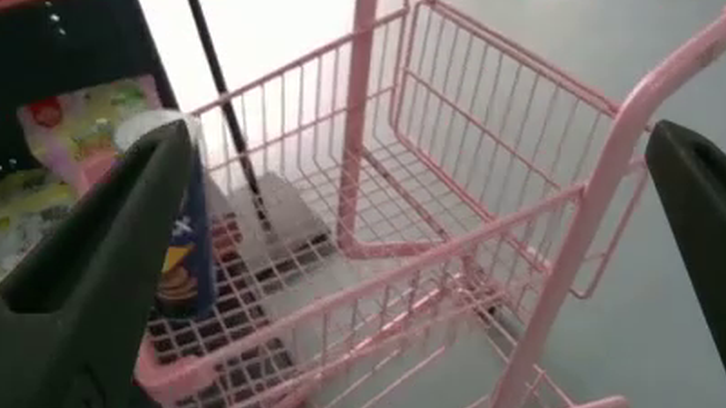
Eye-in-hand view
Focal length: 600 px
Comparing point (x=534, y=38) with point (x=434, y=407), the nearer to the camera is point (x=434, y=407).
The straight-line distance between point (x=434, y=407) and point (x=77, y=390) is 1108 mm.
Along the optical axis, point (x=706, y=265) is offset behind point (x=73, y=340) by 22 mm.
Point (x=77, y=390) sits 76 mm from the camera.
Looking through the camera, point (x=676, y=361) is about 1180 mm away.
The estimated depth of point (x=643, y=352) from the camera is 1197 mm.
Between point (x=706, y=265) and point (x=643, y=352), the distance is 1240 mm.
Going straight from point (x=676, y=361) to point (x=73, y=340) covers 1313 mm.
